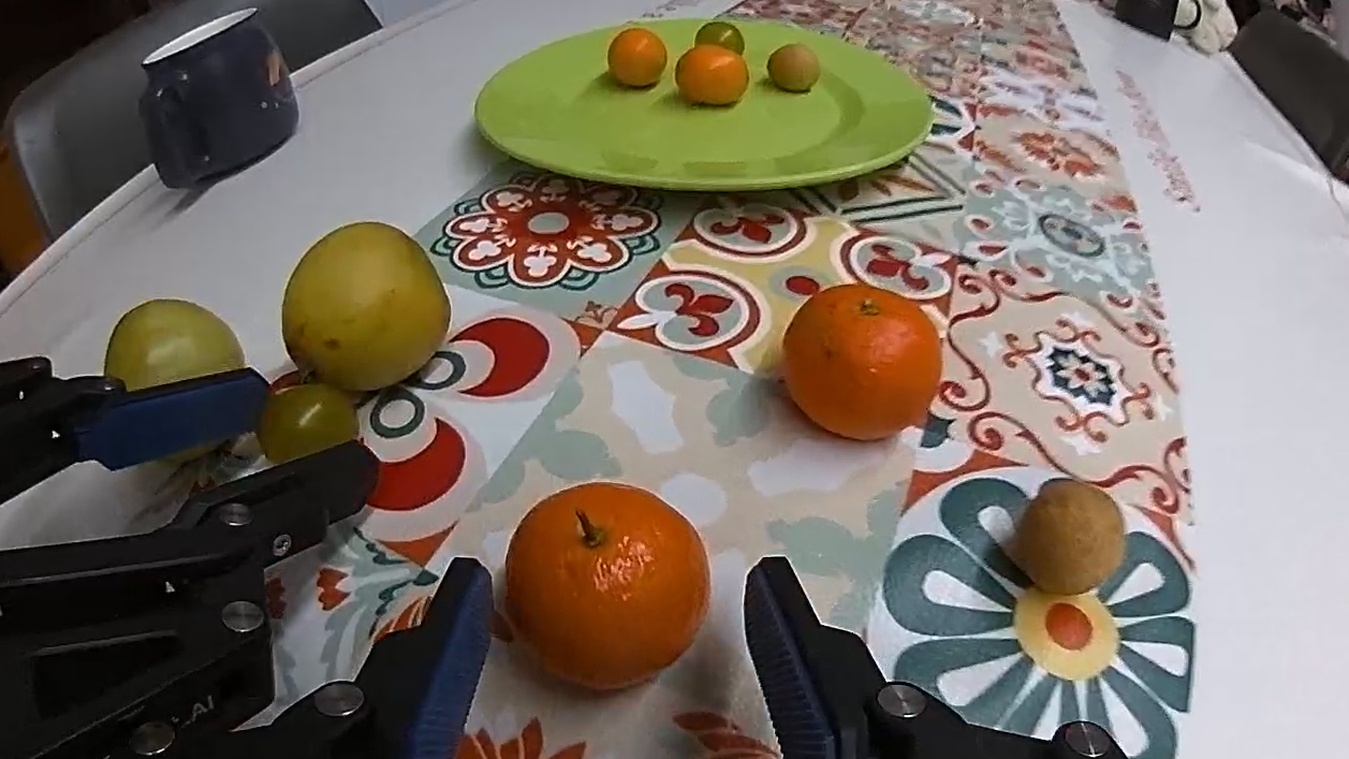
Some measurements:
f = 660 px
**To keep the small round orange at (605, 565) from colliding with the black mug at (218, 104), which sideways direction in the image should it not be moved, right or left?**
left

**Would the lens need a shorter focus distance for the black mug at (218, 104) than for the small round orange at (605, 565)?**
no

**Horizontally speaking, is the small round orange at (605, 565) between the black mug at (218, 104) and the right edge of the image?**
yes

